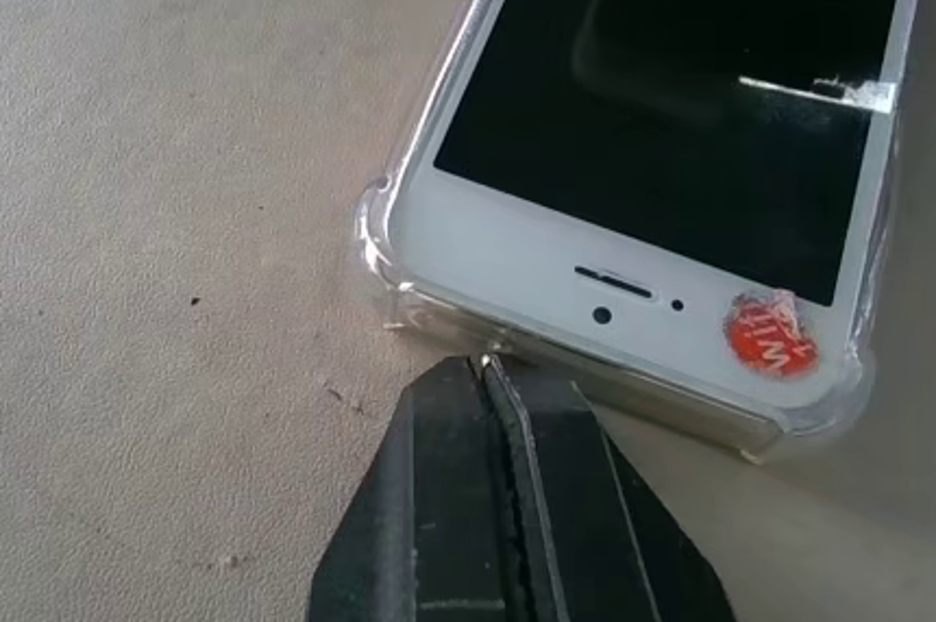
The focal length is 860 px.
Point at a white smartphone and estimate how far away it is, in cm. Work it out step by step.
Position in the image: (649, 146)
Edges: (459, 33), (893, 118)
Size in the image = √((893 - 459)² + (118 - 33)²) = 442 px
Actual size ≈ 5.7 cm
Distance from the camera = focal length · actual size / size in the image = 860 · 5.7 / 442 = 11.1 cm
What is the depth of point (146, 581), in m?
0.092
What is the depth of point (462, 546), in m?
0.061
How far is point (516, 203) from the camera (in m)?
0.104
